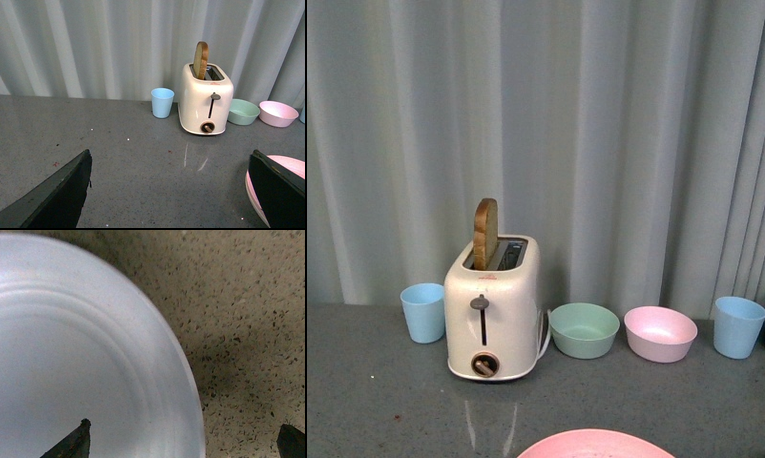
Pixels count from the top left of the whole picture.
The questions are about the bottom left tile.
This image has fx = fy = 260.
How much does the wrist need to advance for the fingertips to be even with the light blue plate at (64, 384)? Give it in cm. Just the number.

5.3

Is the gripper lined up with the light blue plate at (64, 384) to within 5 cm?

No.

